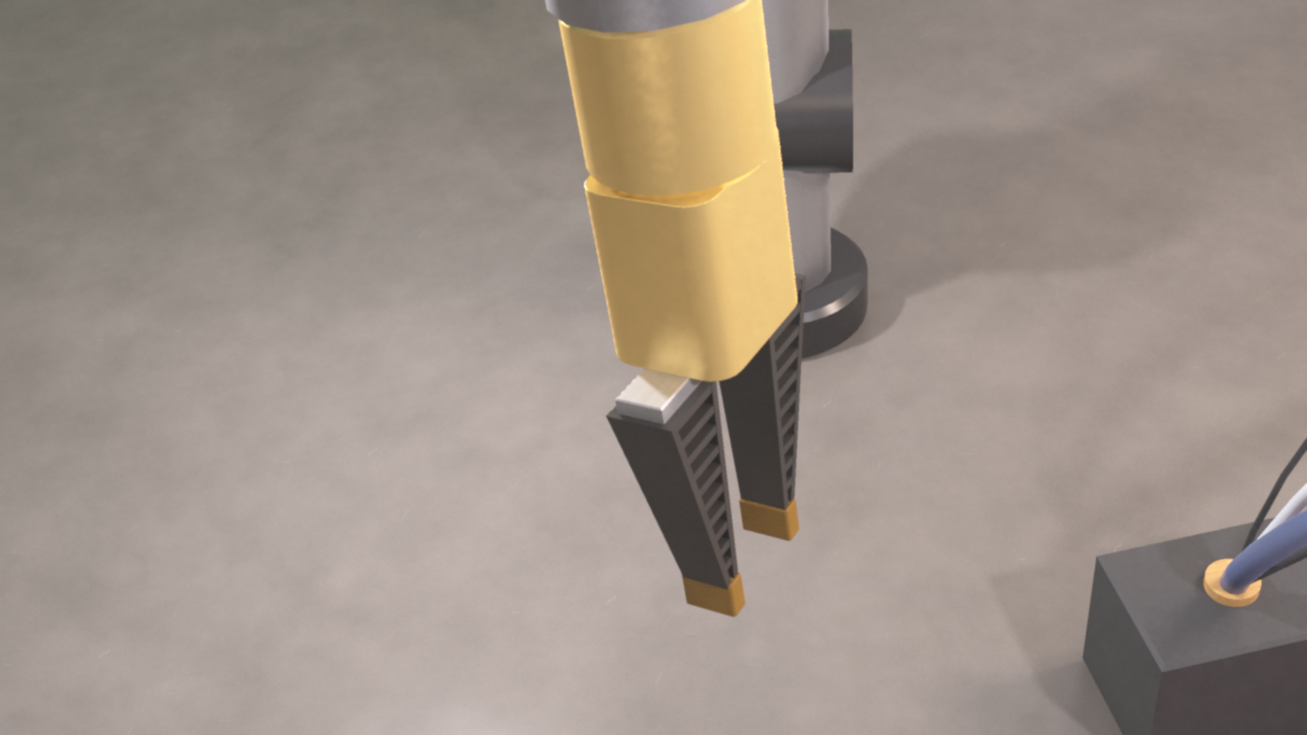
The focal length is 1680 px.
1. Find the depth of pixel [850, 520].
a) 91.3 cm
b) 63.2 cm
a
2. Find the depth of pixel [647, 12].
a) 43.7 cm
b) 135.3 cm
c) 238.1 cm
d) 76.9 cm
a
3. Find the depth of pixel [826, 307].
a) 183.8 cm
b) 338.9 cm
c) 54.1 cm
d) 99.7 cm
d
